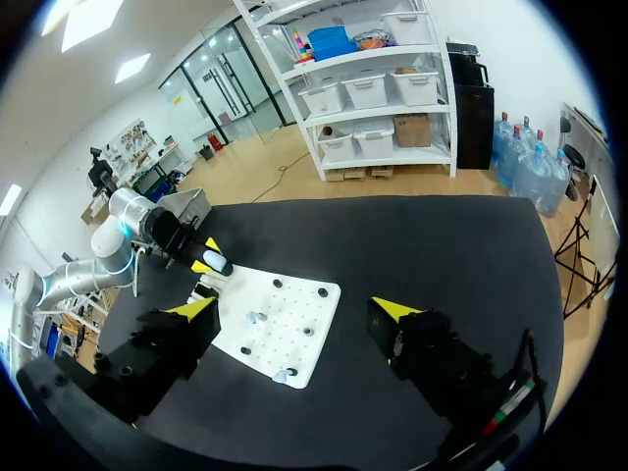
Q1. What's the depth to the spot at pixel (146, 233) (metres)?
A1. The depth is 0.320 metres.

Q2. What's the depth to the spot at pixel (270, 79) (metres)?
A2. 2.779 metres or so.

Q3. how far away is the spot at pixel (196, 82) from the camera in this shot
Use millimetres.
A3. The depth is 2974 millimetres.

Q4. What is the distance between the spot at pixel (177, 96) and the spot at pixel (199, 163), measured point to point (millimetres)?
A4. ~1694 millimetres

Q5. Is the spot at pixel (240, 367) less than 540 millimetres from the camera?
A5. yep

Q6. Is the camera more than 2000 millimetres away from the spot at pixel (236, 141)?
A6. yep

